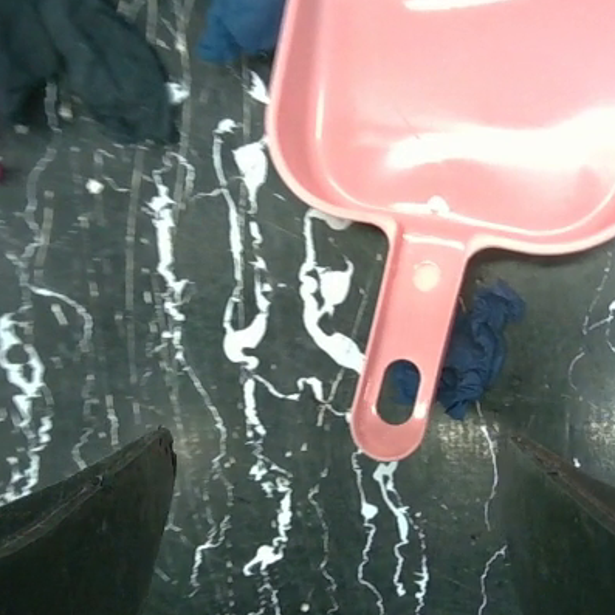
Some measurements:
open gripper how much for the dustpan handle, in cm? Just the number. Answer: 2.6
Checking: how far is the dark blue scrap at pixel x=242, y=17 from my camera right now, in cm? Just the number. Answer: 22.6
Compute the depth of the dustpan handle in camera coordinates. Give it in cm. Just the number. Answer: 20.9
